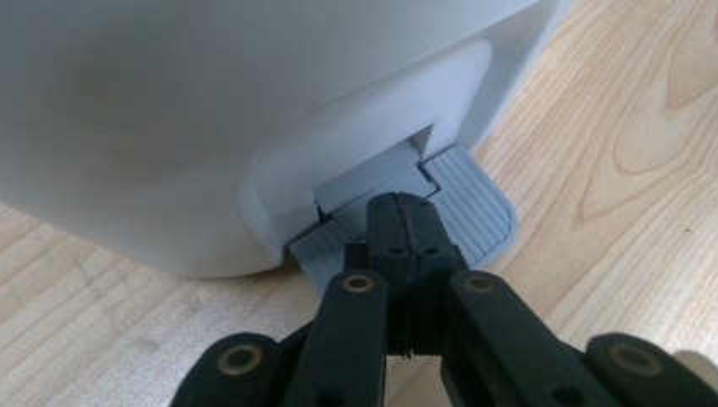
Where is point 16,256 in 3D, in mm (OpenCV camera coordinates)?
(-114, 18, 122)

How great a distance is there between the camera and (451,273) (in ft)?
0.251

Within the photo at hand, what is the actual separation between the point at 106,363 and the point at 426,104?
11.8 cm

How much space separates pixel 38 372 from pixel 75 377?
0.011 meters

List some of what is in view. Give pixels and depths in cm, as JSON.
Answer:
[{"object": "grey pedal", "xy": [475, 205], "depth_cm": 9.9}]

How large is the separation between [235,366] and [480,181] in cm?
7.7

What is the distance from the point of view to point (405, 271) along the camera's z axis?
76mm

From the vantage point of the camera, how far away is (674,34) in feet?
0.561

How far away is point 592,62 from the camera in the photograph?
163mm

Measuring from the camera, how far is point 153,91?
4.4 cm

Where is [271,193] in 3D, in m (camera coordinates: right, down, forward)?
(-0.019, -0.002, 0.079)

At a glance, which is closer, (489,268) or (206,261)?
(206,261)

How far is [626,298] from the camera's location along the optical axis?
0.119 meters

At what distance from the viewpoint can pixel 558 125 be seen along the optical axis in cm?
14.7

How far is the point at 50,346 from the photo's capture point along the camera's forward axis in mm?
111

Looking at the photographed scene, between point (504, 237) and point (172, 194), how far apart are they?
7.8 cm

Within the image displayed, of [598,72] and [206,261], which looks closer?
[206,261]

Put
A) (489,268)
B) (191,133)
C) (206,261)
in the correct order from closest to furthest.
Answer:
(191,133), (206,261), (489,268)
